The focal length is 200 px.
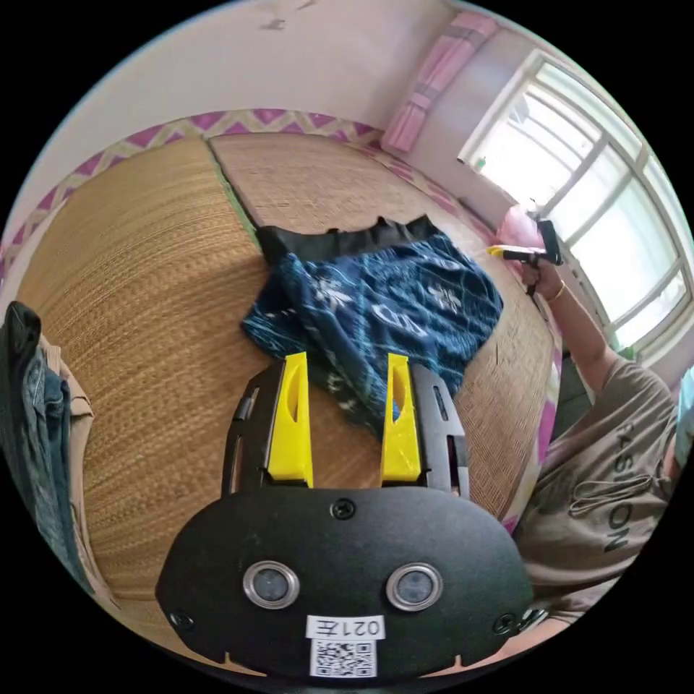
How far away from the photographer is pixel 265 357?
0.47m

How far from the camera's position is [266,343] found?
0.46 meters

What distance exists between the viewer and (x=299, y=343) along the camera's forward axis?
1.552 ft

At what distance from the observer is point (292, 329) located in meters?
0.48

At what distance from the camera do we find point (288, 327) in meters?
0.48

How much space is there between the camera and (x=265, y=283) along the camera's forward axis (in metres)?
0.53

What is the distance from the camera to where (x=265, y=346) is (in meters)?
0.46

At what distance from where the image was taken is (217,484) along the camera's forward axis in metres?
0.30
